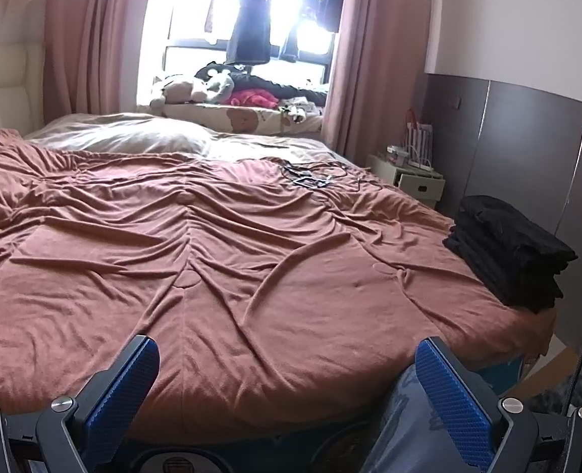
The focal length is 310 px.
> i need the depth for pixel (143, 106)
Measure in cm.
161.0 cm
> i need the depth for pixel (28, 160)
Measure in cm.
74.3 cm
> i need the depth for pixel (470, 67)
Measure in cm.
159.3 cm
